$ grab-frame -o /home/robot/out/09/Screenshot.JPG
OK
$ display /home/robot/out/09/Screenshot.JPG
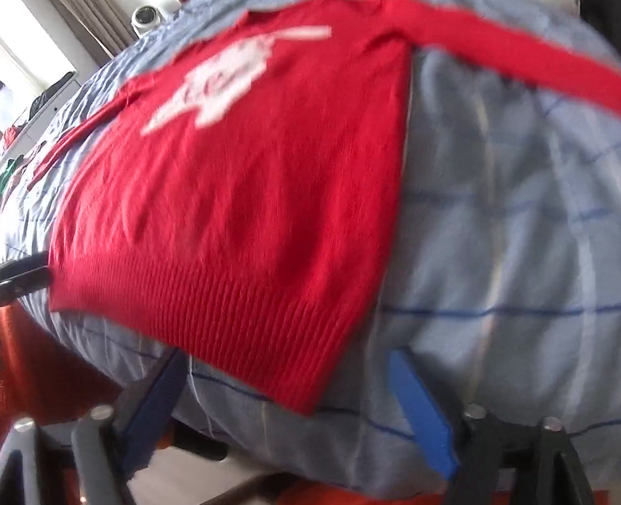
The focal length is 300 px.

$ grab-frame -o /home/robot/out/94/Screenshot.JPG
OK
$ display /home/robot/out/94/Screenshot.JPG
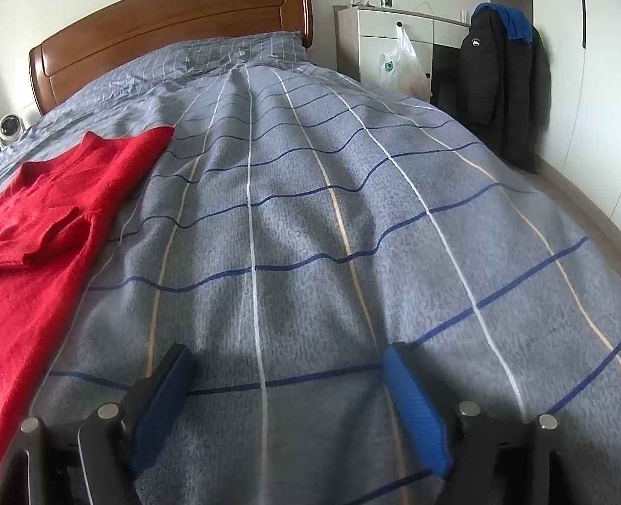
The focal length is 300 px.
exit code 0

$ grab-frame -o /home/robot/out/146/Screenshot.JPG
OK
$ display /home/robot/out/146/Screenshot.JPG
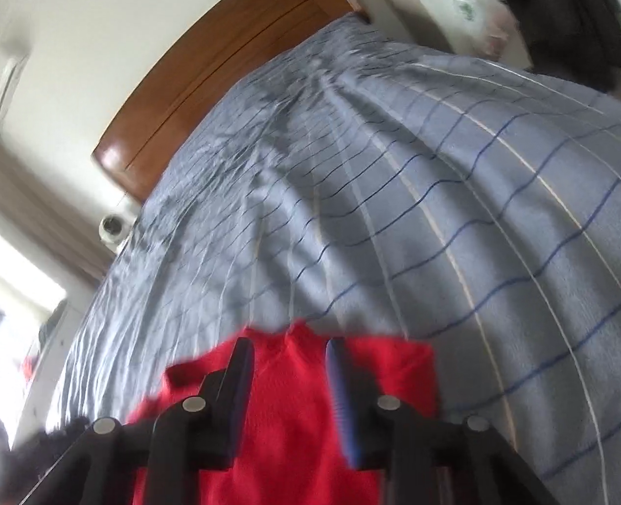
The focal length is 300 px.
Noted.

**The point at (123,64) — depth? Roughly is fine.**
Around 127 centimeters.

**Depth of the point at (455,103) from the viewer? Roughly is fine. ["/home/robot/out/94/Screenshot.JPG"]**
Around 134 centimeters.

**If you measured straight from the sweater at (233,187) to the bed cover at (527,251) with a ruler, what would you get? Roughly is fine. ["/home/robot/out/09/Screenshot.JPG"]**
Around 15 centimeters.

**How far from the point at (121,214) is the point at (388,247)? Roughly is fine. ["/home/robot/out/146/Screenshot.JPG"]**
Around 233 centimeters.

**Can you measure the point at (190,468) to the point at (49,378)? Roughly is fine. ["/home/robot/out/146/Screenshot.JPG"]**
Around 238 centimeters.

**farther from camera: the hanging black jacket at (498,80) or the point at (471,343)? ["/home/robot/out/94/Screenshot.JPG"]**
The hanging black jacket at (498,80).

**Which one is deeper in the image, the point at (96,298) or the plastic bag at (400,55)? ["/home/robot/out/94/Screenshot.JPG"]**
The plastic bag at (400,55).

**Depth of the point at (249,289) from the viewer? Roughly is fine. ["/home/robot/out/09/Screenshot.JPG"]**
Around 13 centimeters.

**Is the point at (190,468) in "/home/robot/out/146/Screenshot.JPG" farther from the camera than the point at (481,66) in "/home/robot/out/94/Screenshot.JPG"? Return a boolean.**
False

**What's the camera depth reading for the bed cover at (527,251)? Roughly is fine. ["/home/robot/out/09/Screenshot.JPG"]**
Around 10 centimeters.

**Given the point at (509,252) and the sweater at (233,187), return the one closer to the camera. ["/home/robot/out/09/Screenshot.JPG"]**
The point at (509,252).

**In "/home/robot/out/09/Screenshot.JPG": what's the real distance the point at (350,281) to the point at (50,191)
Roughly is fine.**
Around 43 centimeters.

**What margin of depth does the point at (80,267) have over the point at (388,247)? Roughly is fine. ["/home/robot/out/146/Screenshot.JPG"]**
Around 169 centimeters.

